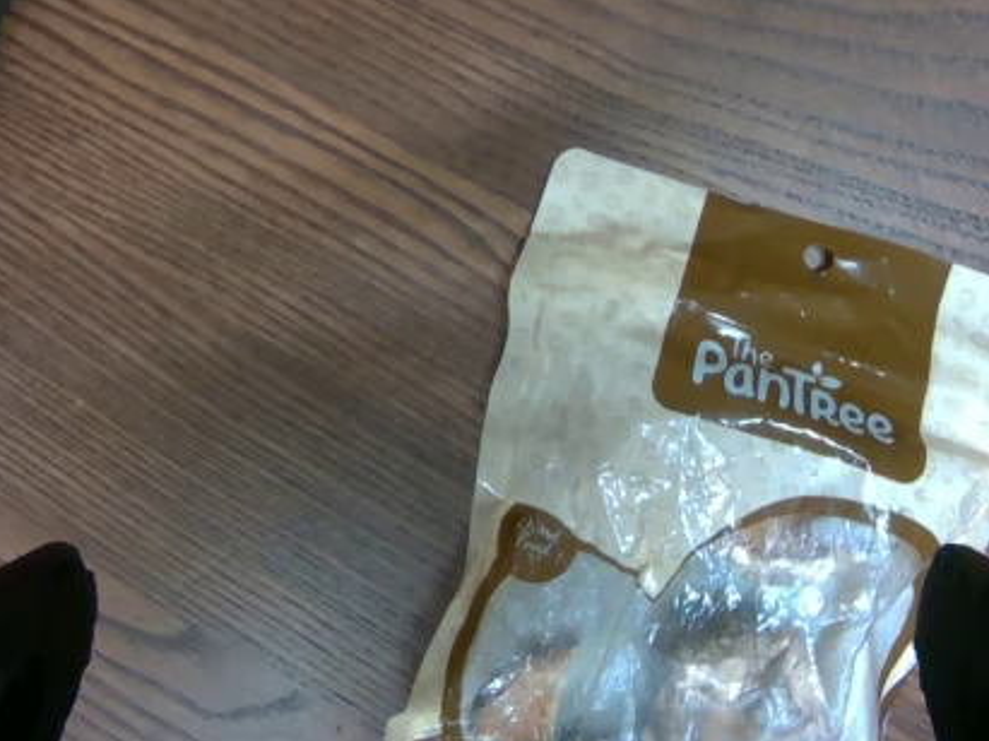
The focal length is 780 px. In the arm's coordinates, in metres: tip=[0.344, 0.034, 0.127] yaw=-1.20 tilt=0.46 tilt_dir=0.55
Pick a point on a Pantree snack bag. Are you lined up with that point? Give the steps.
Pantree snack bag: pixel (792, 398)
Where the gripper would land: (528, 435)
Error right in the picture ≈ 0.067 m
Error up in the picture ≈ 0.013 m
Picture right, in the arm's axes = (cos(yaw), sin(yaw)) = (cos(-1.20), sin(-1.20)) = (0.362, -0.932)
Picture up, in the arm's axes = (-sin(yaw), cos(yaw)) = (0.932, 0.362)
Move = error right × picture right + error up × picture up = 0.067 × (0.362, -0.932) + 0.013 × (0.932, 0.362) = (0.036, -0.058) m
Goal = tip + move = (0.344, 0.034) + (0.036, -0.058) = (0.380, -0.024) m
Distance to move = √(0.036² + (-0.058)²) = 0.068 m
Lined up (within 0.02 m)? 0.068 ≥ 0.02, so no
